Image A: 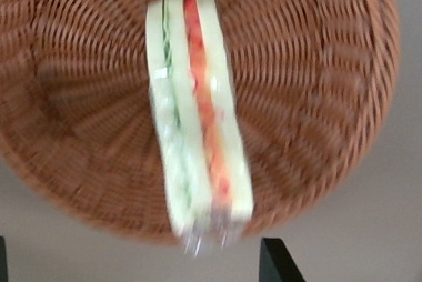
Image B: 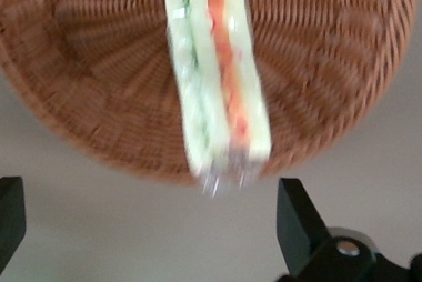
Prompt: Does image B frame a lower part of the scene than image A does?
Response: yes

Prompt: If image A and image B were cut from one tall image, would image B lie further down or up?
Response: down

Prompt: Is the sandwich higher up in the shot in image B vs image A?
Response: yes

